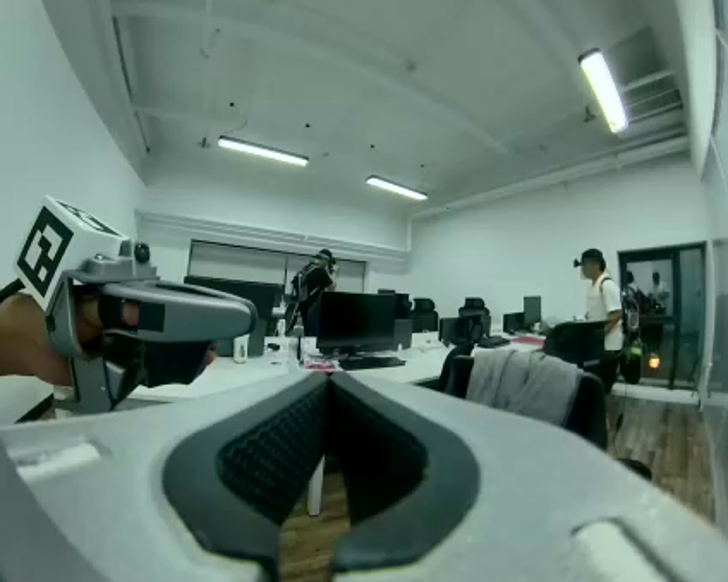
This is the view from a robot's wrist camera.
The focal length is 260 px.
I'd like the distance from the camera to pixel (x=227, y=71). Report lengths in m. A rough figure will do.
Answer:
The depth of pixel (x=227, y=71) is 2.2m.
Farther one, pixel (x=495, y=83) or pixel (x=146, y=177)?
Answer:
Looking at pixel (x=495, y=83) and pixel (x=146, y=177), the one further back is pixel (x=146, y=177).
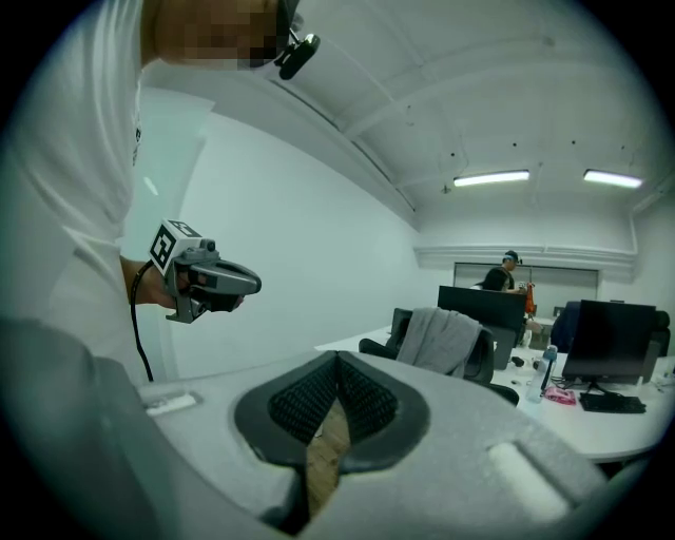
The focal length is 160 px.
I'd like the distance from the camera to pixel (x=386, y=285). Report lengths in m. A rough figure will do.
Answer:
The depth of pixel (x=386, y=285) is 3.0m.
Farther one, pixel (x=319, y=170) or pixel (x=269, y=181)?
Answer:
Looking at pixel (x=319, y=170) and pixel (x=269, y=181), the one further back is pixel (x=319, y=170).
